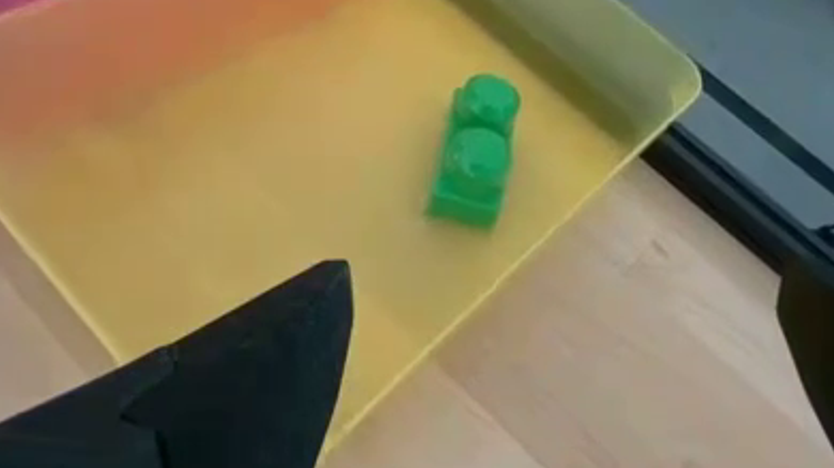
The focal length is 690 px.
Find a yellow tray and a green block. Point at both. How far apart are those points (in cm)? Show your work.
Yellow tray: at (184, 118), depth ≈ 30.4 cm
Green block: at (465, 193), depth ≈ 29.7 cm
Gap in the image plane ≈ 12.8 cm
Depth gap = 30.4 - 29.7 = 0.7 cm
Distance = sqrt(gap in the image plane^2 + depth gap^2) = sqrt(12.8^2 + 0.7^2) = 12.8 cm
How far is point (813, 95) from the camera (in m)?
1.80
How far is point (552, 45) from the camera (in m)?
0.36
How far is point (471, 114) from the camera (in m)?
0.31
